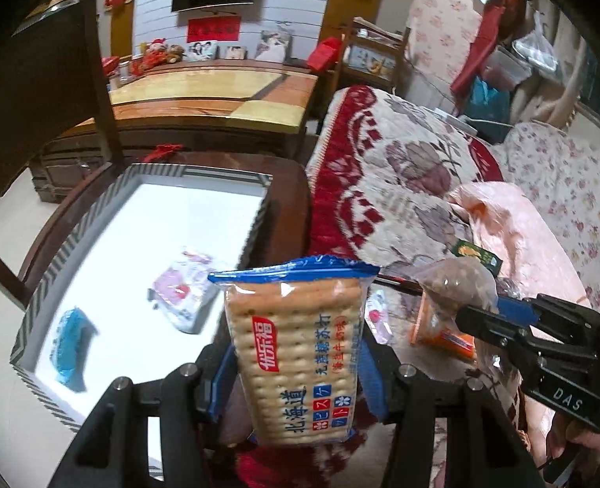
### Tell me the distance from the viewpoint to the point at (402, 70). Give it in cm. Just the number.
112.3

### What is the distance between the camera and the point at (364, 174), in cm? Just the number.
44.8

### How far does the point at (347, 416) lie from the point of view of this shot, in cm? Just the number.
10.6

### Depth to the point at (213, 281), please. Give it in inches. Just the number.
3.6

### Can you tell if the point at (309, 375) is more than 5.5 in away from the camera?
No

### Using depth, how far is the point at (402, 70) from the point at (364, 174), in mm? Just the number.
1280

